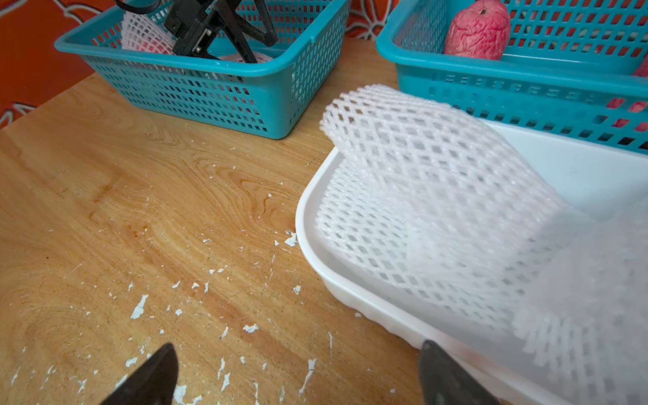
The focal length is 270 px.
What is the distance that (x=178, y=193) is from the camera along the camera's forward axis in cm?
28.9

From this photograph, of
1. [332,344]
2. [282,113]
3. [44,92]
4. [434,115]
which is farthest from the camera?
[44,92]

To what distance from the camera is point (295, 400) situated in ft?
0.570

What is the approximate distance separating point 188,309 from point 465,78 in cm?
27.5

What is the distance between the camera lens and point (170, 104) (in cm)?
34.9

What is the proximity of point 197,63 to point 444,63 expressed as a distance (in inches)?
8.46

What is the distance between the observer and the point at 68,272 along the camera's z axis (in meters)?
0.239

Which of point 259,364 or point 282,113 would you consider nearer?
point 259,364

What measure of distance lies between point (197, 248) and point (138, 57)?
0.671ft

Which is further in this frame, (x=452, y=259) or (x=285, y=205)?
(x=285, y=205)

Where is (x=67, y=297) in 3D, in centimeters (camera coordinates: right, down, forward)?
(-23.7, 8.1, 22.4)

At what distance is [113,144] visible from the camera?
0.354 m

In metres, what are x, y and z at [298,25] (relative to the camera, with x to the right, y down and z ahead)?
(-0.045, -0.273, 0.443)

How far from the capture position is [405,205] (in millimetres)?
157

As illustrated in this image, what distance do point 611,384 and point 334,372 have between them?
13.2 cm

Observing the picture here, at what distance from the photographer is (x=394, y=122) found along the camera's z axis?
0.169m

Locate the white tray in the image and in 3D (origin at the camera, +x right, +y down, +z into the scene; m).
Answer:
(338, 276), at (0.007, 0.039, 0.151)

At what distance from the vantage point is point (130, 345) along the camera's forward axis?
197 millimetres
